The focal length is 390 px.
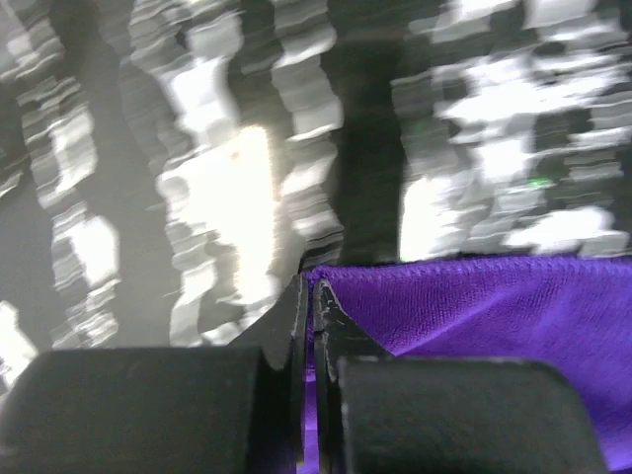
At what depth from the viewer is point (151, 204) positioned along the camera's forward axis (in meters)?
0.147

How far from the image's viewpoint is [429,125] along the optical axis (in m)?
0.126

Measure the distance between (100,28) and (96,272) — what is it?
0.307 feet

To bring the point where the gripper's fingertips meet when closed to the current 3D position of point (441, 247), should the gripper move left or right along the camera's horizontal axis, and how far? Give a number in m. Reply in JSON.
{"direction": "right", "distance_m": 0.048}

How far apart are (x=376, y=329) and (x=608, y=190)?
0.319ft

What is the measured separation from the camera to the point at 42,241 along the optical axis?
15.9 centimetres

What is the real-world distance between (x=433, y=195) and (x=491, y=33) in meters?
0.052

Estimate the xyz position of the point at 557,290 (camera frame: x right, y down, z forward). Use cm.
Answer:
(9.0, 1.9, 14.3)

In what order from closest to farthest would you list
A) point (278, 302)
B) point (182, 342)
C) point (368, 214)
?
point (278, 302)
point (368, 214)
point (182, 342)

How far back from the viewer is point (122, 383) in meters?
0.033

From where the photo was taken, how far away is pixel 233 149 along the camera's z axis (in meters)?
0.135

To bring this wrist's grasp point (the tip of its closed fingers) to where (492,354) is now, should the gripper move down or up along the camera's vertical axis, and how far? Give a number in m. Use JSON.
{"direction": "down", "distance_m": 0.027}

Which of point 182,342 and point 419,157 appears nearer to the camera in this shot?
point 419,157

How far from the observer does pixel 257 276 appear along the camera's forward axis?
0.154 m

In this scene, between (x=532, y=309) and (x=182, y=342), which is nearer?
(x=532, y=309)

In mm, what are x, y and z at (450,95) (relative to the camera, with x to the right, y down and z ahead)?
(42, -46, 121)

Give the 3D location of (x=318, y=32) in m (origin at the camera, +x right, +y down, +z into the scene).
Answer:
(0.000, -0.064, 0.118)

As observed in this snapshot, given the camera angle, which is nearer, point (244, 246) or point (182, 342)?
point (244, 246)

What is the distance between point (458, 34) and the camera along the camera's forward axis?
0.375ft

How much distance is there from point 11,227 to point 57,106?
59mm

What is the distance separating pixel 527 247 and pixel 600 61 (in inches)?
2.42

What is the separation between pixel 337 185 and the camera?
0.136 metres

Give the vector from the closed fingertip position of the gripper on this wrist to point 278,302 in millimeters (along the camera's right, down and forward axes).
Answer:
(-10, -1, -34)

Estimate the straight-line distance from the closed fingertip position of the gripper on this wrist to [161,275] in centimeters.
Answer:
6.4

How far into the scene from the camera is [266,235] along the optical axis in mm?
147

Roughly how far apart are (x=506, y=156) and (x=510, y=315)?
62 millimetres

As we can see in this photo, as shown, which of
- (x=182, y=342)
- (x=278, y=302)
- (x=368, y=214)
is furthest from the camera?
(x=182, y=342)
